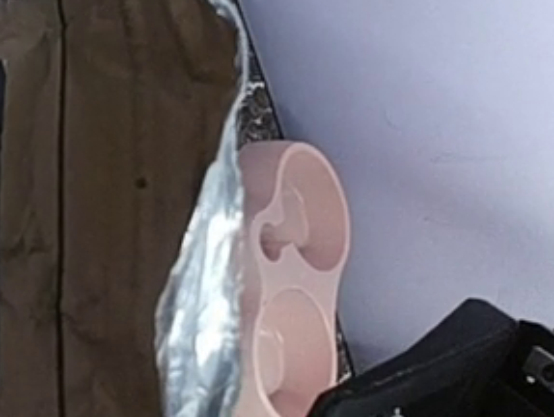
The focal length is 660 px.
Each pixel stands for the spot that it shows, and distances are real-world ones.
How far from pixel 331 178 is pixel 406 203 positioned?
11.4 centimetres

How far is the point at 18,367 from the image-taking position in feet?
0.317

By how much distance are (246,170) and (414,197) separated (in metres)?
0.226

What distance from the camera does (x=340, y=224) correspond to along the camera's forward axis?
2.316ft

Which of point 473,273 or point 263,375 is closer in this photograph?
point 263,375

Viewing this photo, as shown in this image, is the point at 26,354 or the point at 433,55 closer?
the point at 26,354

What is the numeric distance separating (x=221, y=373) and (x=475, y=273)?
684mm

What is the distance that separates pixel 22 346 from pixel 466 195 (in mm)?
676

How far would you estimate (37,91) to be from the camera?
0.339 ft

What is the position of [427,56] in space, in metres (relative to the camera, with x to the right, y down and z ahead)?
(0.169, -0.163, 0.710)

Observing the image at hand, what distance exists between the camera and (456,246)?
2.431 feet

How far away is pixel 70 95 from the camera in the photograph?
10.2 cm

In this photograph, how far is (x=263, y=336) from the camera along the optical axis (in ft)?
2.020

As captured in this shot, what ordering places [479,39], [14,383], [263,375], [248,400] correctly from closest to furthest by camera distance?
[14,383] → [248,400] → [263,375] → [479,39]

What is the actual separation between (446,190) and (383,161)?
0.083m

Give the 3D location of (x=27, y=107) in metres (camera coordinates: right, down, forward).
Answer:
(-0.041, -0.016, 0.103)

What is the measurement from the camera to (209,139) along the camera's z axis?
0.094 m

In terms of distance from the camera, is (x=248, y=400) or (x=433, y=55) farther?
(x=433, y=55)

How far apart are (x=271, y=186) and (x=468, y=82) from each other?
0.849 feet

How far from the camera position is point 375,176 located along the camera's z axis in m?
0.773

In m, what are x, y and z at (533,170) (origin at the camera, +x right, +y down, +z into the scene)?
(0.278, -0.035, 0.681)

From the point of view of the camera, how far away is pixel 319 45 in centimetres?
76.9

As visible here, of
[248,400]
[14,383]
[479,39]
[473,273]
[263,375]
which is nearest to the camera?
[14,383]
